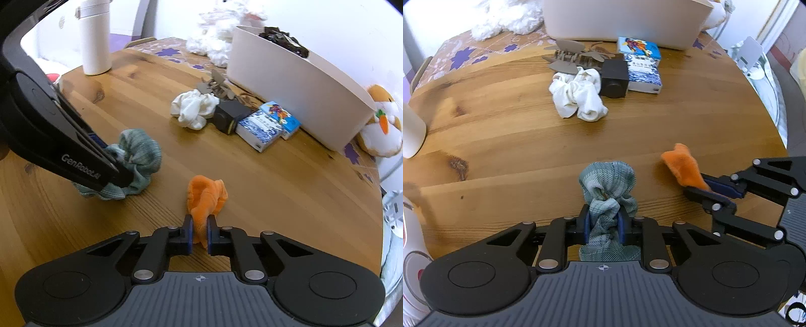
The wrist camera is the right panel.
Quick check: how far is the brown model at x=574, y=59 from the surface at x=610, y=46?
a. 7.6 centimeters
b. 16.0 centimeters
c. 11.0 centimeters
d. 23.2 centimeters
c
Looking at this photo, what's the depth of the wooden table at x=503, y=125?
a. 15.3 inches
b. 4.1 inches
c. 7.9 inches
c
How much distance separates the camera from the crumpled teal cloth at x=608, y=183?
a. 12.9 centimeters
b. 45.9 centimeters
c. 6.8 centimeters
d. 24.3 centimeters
a
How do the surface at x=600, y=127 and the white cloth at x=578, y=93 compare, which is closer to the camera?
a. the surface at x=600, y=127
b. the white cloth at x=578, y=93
b
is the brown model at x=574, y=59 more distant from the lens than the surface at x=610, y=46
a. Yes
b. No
b
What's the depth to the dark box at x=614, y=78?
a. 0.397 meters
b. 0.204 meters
b
